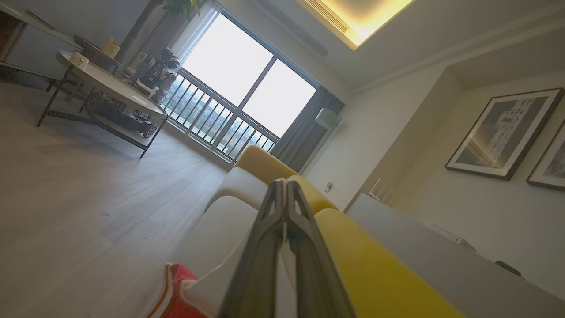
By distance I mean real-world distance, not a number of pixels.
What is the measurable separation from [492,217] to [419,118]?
98.0 cm

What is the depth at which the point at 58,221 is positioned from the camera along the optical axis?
85.3 cm

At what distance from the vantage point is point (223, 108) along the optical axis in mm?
3679

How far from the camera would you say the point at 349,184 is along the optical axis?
78.59 inches

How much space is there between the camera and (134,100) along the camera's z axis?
1.53m

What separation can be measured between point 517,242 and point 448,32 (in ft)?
5.65

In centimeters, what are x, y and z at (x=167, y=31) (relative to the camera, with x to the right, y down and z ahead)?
(-173.3, -205.9, 316.1)

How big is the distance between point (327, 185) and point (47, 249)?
2.09 metres

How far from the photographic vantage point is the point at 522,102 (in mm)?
1267

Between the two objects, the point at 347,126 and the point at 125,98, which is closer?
the point at 125,98

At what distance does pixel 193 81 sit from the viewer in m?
3.56

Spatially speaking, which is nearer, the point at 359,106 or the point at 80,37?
the point at 80,37

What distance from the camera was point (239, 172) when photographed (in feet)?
7.39

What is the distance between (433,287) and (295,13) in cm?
331.1

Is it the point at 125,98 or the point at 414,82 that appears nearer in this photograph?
the point at 125,98

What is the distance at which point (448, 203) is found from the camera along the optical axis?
4.438ft

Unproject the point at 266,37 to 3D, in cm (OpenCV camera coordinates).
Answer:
(-25.1, -202.4, 330.5)

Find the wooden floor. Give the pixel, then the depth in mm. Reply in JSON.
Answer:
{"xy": [88, 199], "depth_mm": 1077}
